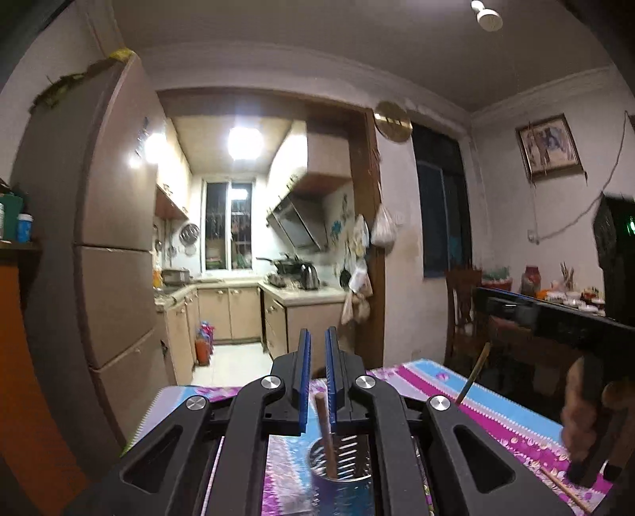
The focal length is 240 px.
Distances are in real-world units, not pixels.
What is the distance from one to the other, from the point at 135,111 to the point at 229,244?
9.404 ft

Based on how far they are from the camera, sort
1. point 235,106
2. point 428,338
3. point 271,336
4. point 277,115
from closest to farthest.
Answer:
point 235,106
point 277,115
point 428,338
point 271,336

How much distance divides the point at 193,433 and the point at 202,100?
1.735 meters

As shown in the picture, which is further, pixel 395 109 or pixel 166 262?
pixel 166 262

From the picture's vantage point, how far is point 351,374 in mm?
82

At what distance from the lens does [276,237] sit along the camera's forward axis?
11.393ft

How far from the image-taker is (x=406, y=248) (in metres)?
1.588

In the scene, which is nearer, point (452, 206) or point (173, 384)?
point (173, 384)

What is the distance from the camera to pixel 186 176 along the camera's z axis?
264.4 centimetres

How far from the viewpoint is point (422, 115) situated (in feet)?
5.538

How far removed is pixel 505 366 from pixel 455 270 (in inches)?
36.02

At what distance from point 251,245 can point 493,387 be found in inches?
134.81

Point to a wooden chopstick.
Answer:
(324, 420)

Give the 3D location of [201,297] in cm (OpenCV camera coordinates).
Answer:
(-140.8, 33.5, 274.3)

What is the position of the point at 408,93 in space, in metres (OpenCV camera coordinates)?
(0.785, -1.522, 1.581)

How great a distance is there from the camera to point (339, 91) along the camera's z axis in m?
1.395

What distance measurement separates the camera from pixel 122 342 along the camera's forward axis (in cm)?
61.5

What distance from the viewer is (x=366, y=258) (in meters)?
1.595
